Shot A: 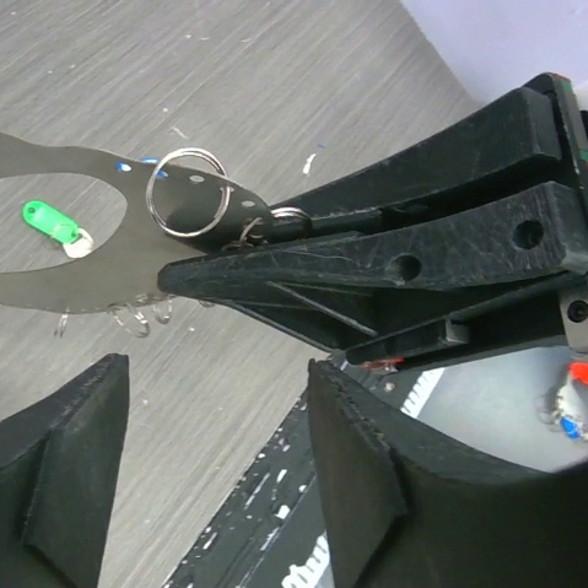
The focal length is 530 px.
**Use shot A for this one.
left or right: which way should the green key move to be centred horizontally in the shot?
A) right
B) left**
A

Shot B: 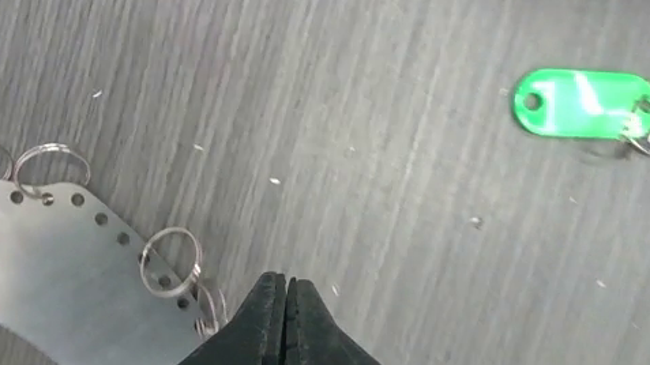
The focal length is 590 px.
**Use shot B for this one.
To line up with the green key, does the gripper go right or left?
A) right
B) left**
A

